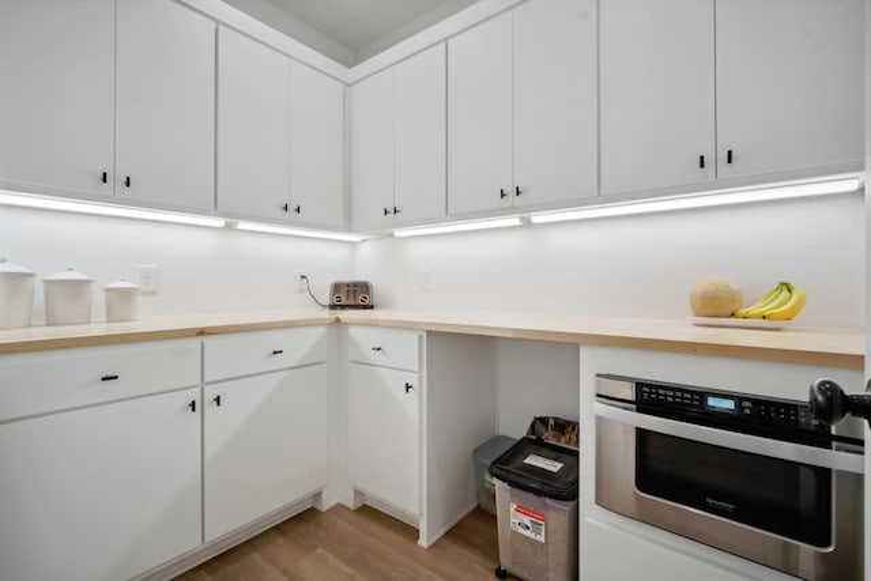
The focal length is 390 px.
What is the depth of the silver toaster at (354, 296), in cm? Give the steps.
Edge pixels: (329, 294), (373, 294)
True size ≈ 27.2 cm
Apparent size = 373 - 329 = 44 px
Depth = focal length × true size / apparent size = 390 × 27.2 / 44 = 241.1 cm
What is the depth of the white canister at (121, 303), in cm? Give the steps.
Edge pixels: (120, 279), (120, 322)
True size ≈ 17.6 cm
Apparent size = 322 - 279 = 43 px
Depth = focal length × true size / apparent size = 390 × 17.6 / 43 = 159.6 cm
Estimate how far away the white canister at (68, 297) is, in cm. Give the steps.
Edge pixels: (68, 268), (68, 325)
True size ≈ 21.9 cm
Apparent size = 325 - 268 = 57 px
Depth = focal length × true size / apparent size = 390 × 21.9 / 57 = 149.8 cm
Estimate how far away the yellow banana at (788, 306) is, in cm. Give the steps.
Edge pixels: (797, 287), (770, 321)
True size ≈ 13.7 cm
Apparent size = √((797 - 770)² + (321 - 287)²) = 43 px
Depth = focal length × true size / apparent size = 390 × 13.7 / 43 = 124.3 cm
